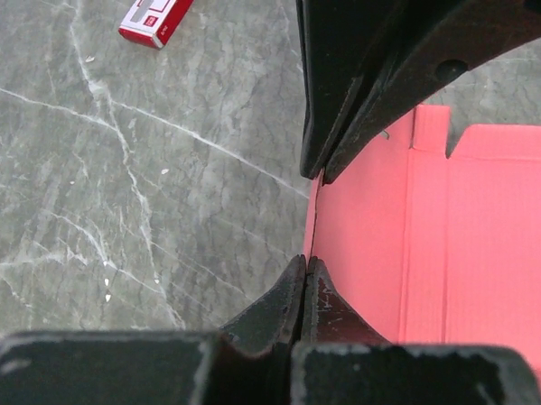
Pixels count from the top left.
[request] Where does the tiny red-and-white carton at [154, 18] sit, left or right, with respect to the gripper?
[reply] Left
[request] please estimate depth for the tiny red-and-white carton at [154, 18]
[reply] 30.9 centimetres
